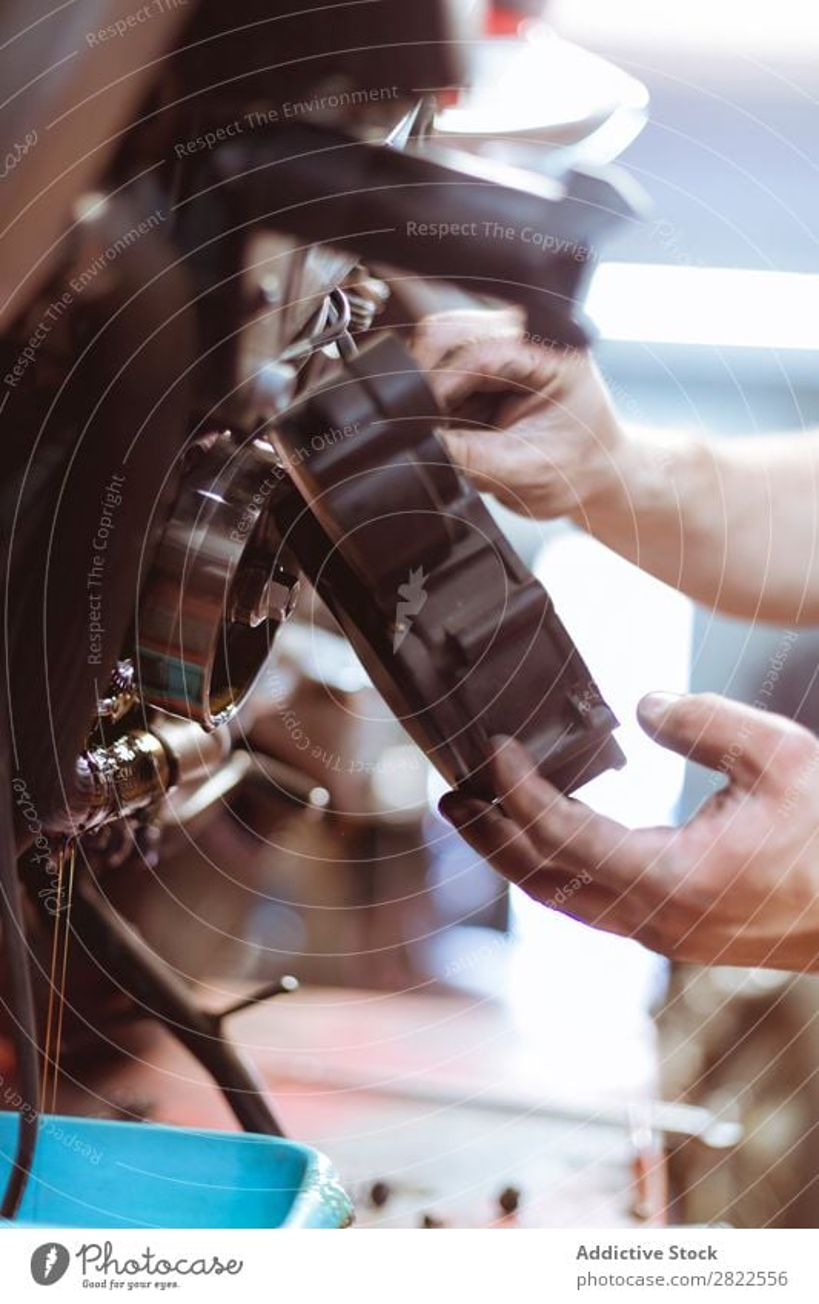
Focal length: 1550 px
Of the two, the dark brown machine part at (429, 581) and the surface at (320, 751), the farther is the surface at (320, 751).
The distance from the camera to the chrome metal part at (214, 587) is 60 cm.
Seen from the camera, the surface at (275, 85) lies at a depth of 61 cm.
Relative to the camera, the surface at (137, 139) sits at a depth of 60 cm.
A string stretched from the chrome metal part at (214, 587) to the dark brown machine part at (429, 581) would measure 9 cm.
The estimated depth of the surface at (311, 830) from the camera is 93 cm.
The surface at (275, 85) and the surface at (137, 139) are 6 cm apart.
